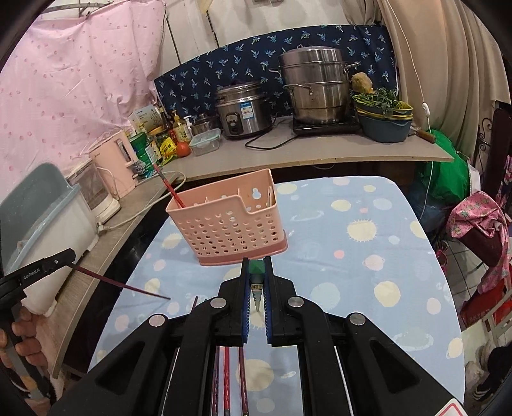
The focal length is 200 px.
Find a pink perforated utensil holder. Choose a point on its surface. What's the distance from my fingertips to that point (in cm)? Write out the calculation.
Where the fingertips would meet: at (259, 269), depth ~ 12.9 cm
Pink perforated utensil holder: at (230, 220), depth ~ 32.2 cm
Forward = object depth - fingertip depth = 32.2 - 12.9 = 19.3 cm
Right of the fingertips ~ -4.5 cm
Down from the fingertips ~ -2.8 cm
Total distance = sqrt(forward**2 + right**2 + down**2) = sqrt(19.3**2 + (-4.5)**2 + (-2.8)**2) = 20.0 cm
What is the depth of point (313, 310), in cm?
6.9
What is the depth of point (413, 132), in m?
0.626
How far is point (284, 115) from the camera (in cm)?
108.9
